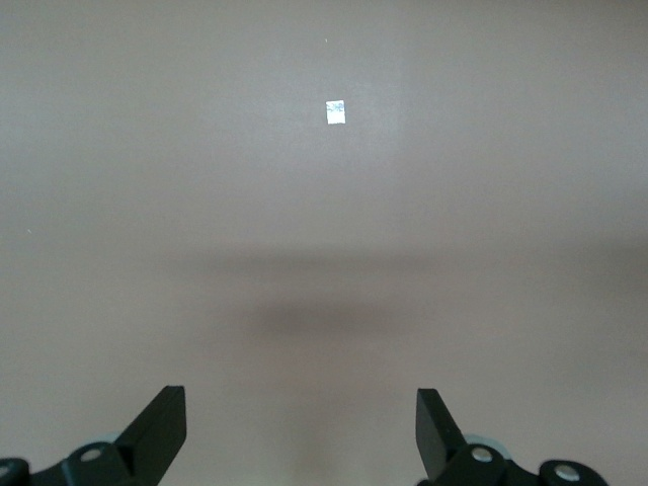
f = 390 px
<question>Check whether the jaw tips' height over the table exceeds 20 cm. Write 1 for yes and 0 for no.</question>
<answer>1</answer>
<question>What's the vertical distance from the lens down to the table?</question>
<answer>56.3 cm</answer>
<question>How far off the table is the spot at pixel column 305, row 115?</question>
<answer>0.0 cm</answer>
